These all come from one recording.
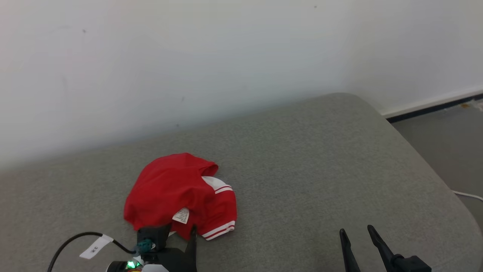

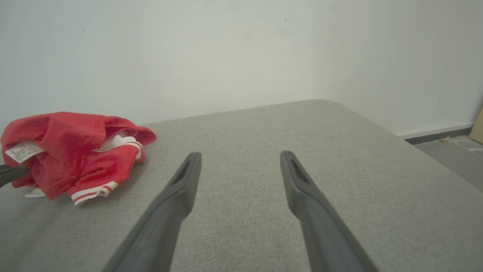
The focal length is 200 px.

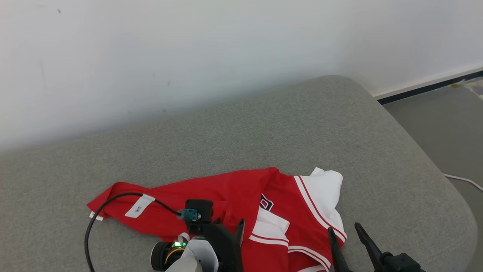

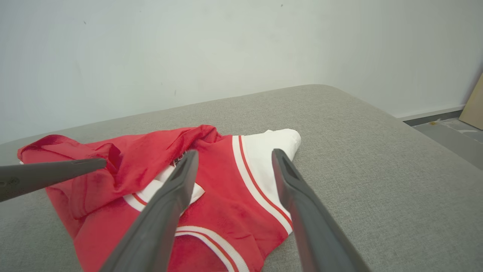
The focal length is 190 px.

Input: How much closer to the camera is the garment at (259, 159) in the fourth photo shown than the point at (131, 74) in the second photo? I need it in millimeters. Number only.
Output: 393
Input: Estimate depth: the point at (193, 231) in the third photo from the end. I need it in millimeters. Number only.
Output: 214
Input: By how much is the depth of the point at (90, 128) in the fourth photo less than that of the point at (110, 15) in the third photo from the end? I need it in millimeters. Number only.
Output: 135
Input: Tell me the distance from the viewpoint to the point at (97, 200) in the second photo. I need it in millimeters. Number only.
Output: 263
